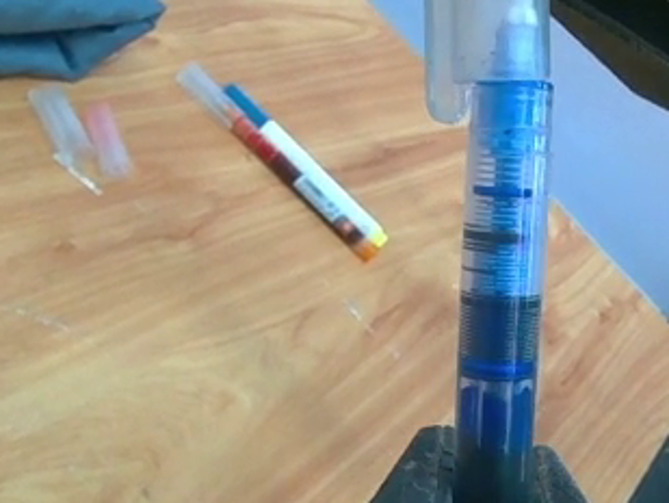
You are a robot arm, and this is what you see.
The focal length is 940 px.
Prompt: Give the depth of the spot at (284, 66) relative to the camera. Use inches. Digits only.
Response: 24.4

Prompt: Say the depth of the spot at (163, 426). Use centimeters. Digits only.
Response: 37.1

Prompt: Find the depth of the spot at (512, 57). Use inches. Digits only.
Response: 4.1

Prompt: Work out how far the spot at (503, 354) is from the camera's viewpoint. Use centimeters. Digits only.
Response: 10.7

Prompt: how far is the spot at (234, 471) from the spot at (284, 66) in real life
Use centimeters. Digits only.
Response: 31.9

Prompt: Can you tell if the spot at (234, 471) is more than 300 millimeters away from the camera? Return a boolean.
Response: true

